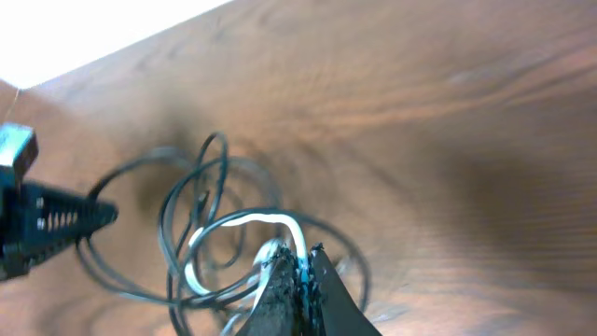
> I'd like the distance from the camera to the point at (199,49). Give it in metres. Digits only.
0.545
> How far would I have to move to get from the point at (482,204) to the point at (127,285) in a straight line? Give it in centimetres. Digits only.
42.0
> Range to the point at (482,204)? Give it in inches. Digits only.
10.3
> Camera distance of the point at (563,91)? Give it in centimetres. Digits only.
26.9
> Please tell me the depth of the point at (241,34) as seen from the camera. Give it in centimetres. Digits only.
51.0
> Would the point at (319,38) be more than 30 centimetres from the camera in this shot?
Yes.
